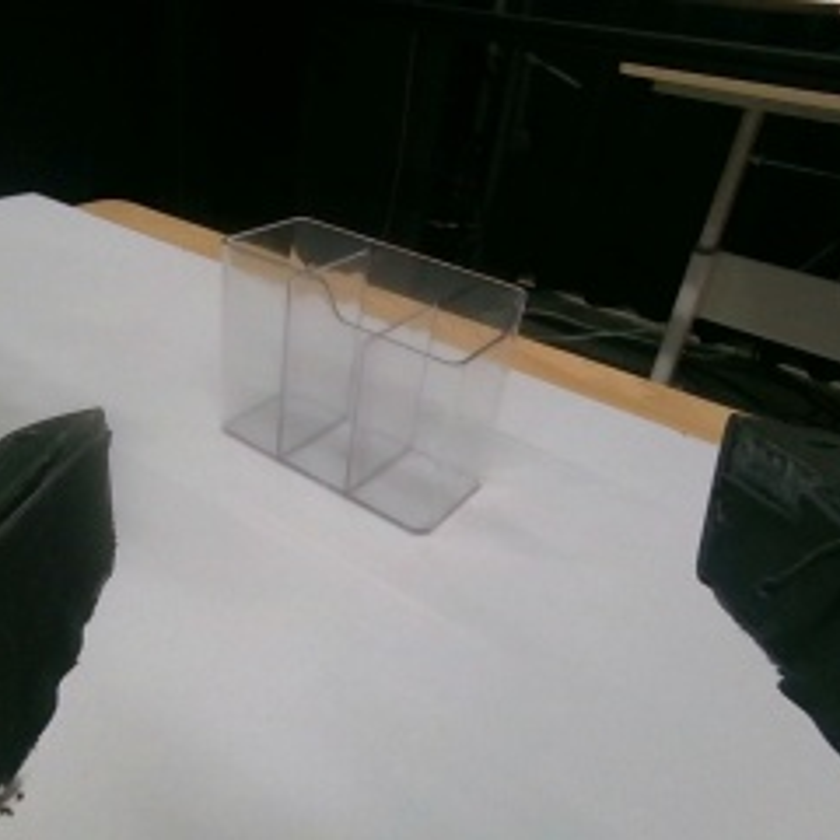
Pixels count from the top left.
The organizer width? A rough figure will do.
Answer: 13 centimetres
